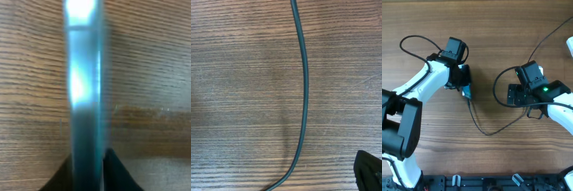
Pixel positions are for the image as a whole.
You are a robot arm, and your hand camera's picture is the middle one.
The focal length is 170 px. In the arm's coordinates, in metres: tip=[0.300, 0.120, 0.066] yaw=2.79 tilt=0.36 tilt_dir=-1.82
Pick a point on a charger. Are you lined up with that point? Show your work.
Charger: pixel (305, 79)
Spot straight below the gripper: (274, 124)
Gap right in the picture ≈ 0.029 m
Gap up in the picture ≈ 0.045 m
Picture right, in the arm's axes = (cos(yaw), sin(yaw)) = (cos(2.79), sin(2.79)) = (-0.939, 0.344)
Picture up, in the arm's axes = (-sin(yaw), cos(yaw)) = (-0.344, -0.939)
Move = gap right × picture right + gap up × picture up = 0.029 × (-0.939, 0.344) + 0.045 × (-0.344, -0.939) = (-0.043, -0.032) m
New position = tip + move = (0.300, 0.120) + (-0.043, -0.032) = (0.257, 0.088) m
Distance to move = √((-0.043)² + (-0.032)²) = 0.054 m
Lined up (within 0.02 m)? 0.054 ≥ 0.02, so no
